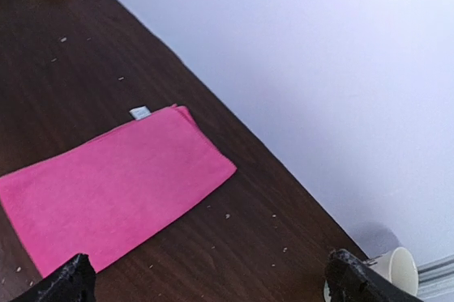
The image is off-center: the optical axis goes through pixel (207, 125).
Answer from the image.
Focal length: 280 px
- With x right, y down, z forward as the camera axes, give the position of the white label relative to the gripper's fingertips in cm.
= (-10.7, -7.4, 32.9)
